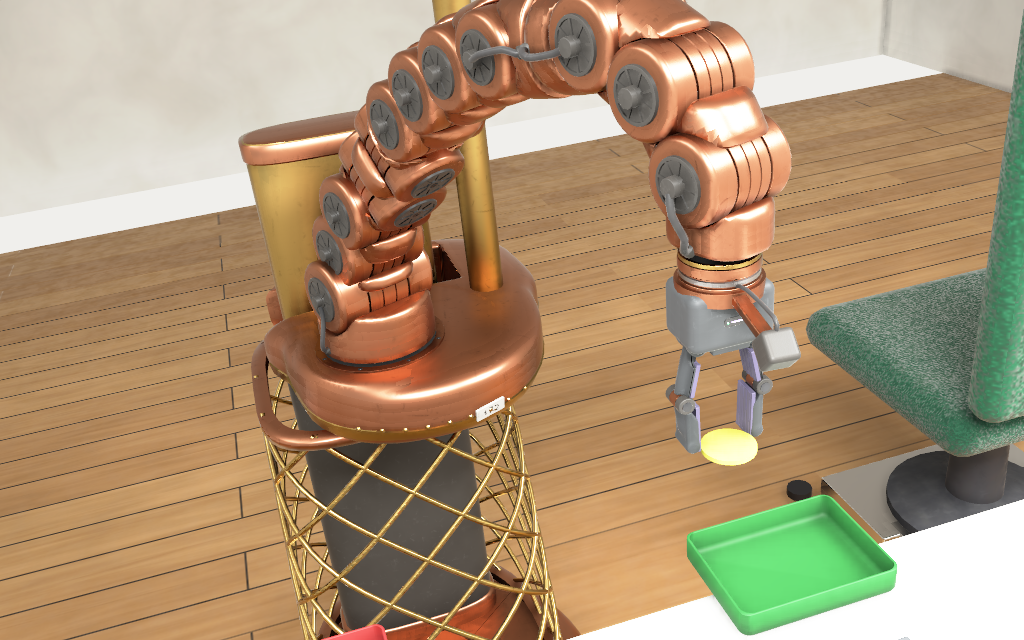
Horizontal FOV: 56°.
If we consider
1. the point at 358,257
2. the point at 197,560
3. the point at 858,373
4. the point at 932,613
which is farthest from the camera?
the point at 197,560

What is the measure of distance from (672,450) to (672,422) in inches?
5.16

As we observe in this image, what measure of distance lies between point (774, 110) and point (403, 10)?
2009mm

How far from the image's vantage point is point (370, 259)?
1.202 meters

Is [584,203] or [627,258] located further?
[584,203]

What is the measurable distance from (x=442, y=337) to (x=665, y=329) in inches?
75.42

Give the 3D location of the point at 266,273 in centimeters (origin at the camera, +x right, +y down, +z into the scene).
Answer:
(-98.3, -18.6, 387.3)

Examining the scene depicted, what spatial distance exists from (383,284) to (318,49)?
400.4 cm

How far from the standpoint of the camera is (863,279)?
10.888 feet

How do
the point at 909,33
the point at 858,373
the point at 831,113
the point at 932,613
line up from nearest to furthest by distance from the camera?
the point at 932,613 → the point at 858,373 → the point at 831,113 → the point at 909,33

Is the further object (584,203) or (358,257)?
(584,203)

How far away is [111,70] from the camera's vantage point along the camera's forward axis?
15.375 feet

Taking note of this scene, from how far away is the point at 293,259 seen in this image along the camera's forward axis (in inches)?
56.56

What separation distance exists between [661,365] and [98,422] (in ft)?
5.713

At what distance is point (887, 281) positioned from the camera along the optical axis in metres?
3.288

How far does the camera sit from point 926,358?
1.880 m

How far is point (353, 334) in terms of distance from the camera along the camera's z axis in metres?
1.255

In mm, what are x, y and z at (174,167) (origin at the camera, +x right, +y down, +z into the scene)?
(-1733, -783, 4965)

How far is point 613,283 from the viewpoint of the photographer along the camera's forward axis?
11.427 feet

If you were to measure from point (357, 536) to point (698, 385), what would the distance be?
4.685 feet

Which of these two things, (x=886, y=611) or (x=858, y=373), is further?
(x=858, y=373)

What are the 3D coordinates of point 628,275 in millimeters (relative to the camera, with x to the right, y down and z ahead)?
(425, -162, 3529)

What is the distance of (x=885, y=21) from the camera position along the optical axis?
19.033 ft
